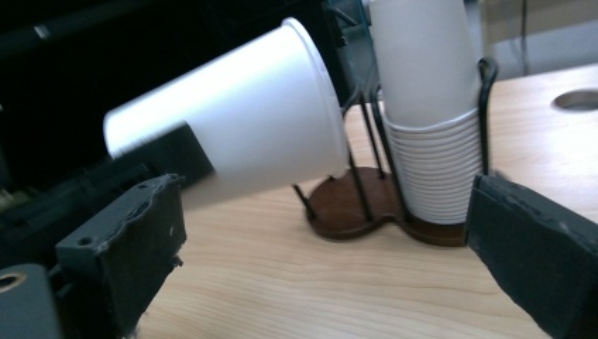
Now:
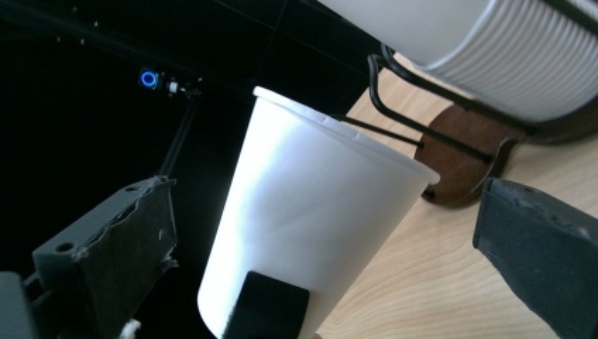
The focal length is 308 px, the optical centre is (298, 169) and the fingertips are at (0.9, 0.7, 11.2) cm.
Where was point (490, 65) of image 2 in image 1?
[425, 155]
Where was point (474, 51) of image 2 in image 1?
[426, 138]
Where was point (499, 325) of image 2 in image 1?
[296, 332]
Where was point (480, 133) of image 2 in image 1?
[377, 199]
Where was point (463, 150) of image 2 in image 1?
[360, 202]
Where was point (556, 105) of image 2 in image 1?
[433, 212]
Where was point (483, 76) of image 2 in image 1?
[415, 159]
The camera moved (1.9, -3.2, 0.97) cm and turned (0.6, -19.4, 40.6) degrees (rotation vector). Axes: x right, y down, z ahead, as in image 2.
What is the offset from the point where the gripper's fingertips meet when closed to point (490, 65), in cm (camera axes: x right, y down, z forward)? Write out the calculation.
Match in image 1: (425, 155)
Lens distortion: small
Without the rotation = (425, 155) rotated by (-0.6, 19.4, -40.6) degrees = (511, 19)
Disparity in y = 19 − 65 = -46 px
Pixels from centre = 19 − 169 = -150 px
Depth = (focal length × move down − pixels from centre × move ahead) ÷ disparity = (308 × (-3.2) − (-150) × 0.97) ÷ (-46) = (-985.6 − (-145.5)) ÷ (-46) = -840.1 ÷ (-46) = 18.3 cm
Right of the camera ≈ 11.6 cm
Down from the camera ≈ -6.2 cm
Offset = (right, down, depth) − fingertips = (11.6, -6.2, 18.3) − (0.9, 0.7, 11.2) = (10.7, -6.9, 7.1) cm
Between the fingers? no
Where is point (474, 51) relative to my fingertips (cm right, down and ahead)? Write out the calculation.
Match in image 1: (426, 138)
Lens distortion: small
Without the rotation = (426, 138) rotated by (-0.6, 19.4, -40.6) degrees = (497, 4)
Disparity in y = 4 − 51 = -47 px
Pixels from centre = 4 − 169 = -165 px
Depth = (focal length × move down − pixels from centre × move ahead) ÷ disparity = (308 × (-3.2) − (-165) × 0.97) ÷ (-47) = (-985.6 − (-160.05)) ÷ (-47) = -825.55 ÷ (-47) = 17.6 cm
Right of the camera ≈ 10.2 cm
Down from the camera ≈ -6.8 cm
Offset = (right, down, depth) − fingertips = (10.2, -6.8, 17.6) − (0.9, 0.7, 11.2) = (9.3, -7.5, 6.4) cm
Between the fingers? no
